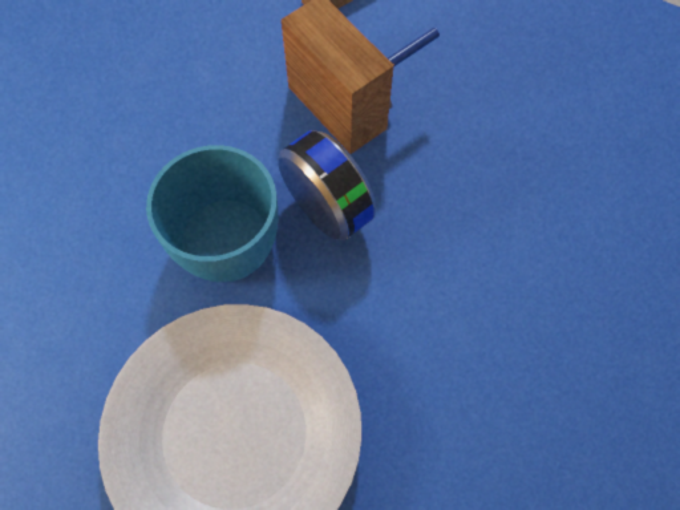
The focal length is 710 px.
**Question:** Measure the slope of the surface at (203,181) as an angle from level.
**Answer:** 81°

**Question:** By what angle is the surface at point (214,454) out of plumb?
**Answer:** 90°

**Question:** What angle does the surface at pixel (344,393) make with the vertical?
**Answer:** 60°

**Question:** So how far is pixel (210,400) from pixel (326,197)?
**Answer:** 17.3 cm

